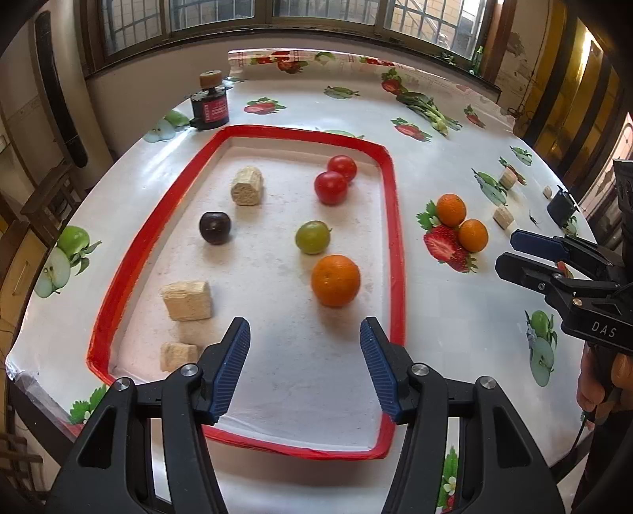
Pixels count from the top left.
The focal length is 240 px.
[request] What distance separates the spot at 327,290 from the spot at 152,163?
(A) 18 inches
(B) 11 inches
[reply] B
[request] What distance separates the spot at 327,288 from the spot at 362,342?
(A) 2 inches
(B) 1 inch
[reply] A
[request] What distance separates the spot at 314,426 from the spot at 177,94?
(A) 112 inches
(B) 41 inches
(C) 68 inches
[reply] C
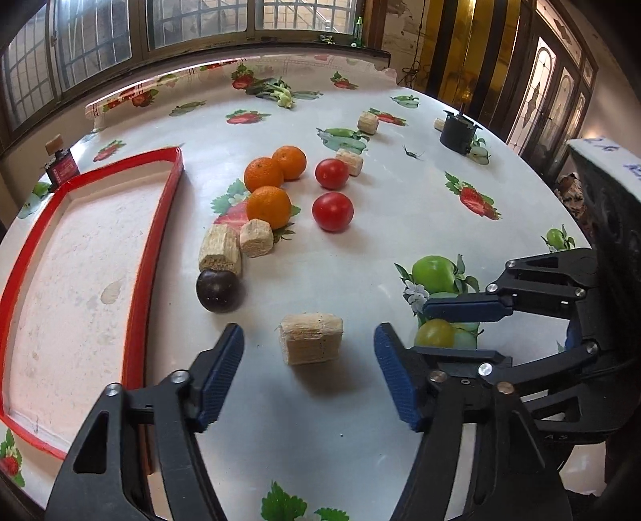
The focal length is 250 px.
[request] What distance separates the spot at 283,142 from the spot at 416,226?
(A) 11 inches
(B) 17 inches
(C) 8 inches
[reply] C
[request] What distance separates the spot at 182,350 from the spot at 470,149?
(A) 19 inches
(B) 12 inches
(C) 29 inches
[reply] A
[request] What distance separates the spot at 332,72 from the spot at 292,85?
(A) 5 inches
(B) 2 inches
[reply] A
